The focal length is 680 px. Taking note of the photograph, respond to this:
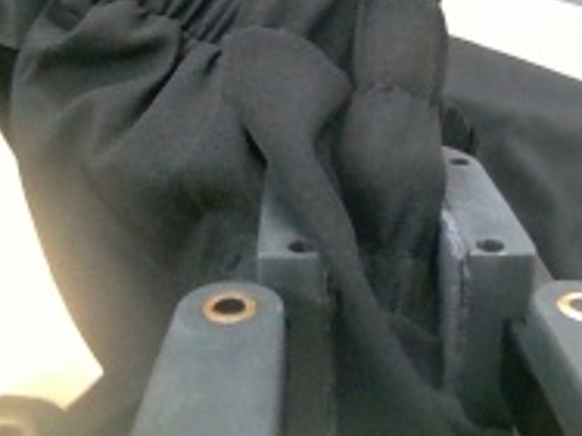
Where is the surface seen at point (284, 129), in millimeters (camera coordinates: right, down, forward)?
(-1, -12, 90)

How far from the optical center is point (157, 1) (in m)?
0.14

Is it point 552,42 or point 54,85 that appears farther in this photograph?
point 552,42

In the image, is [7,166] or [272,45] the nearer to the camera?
[272,45]

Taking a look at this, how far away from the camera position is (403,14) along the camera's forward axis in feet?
0.33

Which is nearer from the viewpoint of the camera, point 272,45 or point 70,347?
point 272,45

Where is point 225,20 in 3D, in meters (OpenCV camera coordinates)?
(-0.012, -0.038, 0.128)

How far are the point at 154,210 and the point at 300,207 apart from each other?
0.04 meters

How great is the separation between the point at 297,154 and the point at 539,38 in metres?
0.42

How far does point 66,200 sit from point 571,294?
0.09 meters

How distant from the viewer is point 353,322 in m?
0.08

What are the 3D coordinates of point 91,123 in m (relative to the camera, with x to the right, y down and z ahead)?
(-0.037, -0.018, 0.127)

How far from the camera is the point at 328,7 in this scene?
99 millimetres

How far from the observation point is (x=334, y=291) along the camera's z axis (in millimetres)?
81

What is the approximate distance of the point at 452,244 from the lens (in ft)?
0.27

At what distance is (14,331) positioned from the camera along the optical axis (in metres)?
0.37

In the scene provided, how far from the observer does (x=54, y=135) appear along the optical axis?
12.9 cm

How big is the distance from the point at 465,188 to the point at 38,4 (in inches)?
4.22

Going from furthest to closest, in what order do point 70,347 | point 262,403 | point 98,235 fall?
1. point 70,347
2. point 98,235
3. point 262,403

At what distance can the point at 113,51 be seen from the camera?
0.13m

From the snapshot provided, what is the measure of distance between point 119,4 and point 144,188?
0.04 meters

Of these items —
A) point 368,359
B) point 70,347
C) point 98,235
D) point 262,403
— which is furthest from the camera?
point 70,347
